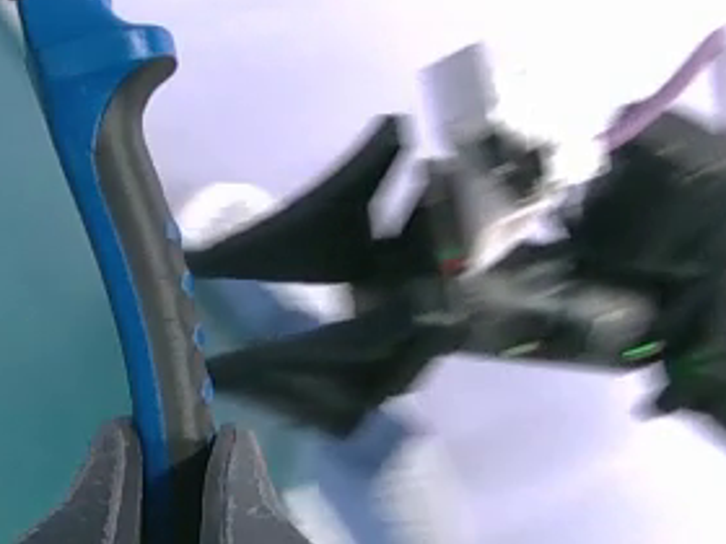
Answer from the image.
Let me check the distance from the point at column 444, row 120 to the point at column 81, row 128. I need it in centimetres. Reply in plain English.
In the real scene, the point at column 444, row 120 and the point at column 81, row 128 are separated by 27.4 centimetres, point to point.
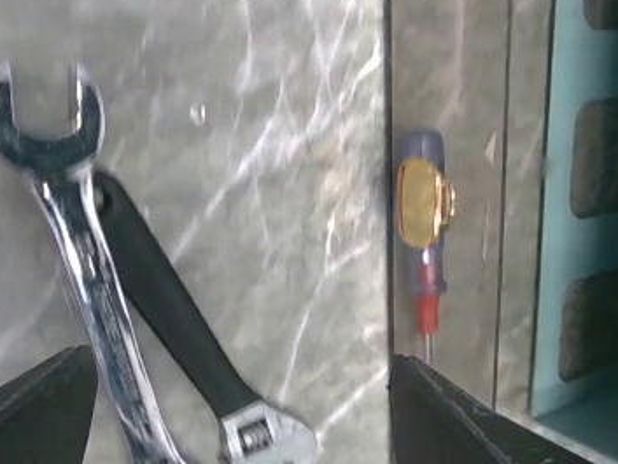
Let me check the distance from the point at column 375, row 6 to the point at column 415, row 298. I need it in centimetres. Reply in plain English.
In the real scene, the point at column 375, row 6 and the point at column 415, row 298 are separated by 14.4 centimetres, point to point.
